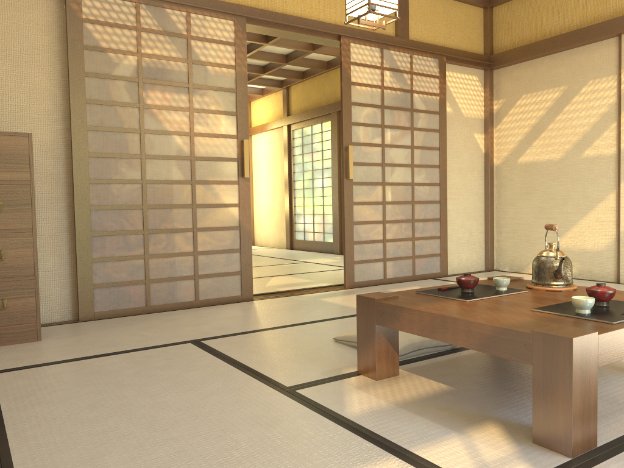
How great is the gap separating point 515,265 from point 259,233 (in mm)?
5910

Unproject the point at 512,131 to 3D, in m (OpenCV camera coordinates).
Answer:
(2.17, -1.11, 5.83)

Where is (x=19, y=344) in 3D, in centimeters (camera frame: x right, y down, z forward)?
(-165, 62, 304)

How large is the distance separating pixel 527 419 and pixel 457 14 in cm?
497

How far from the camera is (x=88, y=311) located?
370 centimetres

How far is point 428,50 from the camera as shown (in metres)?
5.34

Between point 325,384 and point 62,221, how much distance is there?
2.39 meters

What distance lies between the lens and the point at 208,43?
413 cm

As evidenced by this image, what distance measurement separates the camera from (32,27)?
11.7ft

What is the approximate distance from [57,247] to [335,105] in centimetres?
552

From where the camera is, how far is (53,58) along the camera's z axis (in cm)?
364

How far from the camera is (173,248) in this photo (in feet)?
13.2

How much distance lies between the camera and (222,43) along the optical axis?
4.18 meters

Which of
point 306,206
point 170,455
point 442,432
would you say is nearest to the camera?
point 170,455

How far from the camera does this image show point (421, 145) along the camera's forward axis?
5372 mm

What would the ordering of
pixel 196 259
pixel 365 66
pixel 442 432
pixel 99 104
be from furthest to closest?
pixel 365 66
pixel 196 259
pixel 99 104
pixel 442 432

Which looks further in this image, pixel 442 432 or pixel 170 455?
pixel 442 432

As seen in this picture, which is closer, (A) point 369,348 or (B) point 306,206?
(A) point 369,348

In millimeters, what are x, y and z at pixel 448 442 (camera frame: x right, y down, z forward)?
(421, 645, 1670)

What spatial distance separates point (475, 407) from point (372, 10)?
2272 millimetres

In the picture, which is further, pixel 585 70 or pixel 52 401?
pixel 585 70

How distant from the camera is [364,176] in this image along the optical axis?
16.4ft

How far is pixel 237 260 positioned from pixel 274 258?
3.65 m
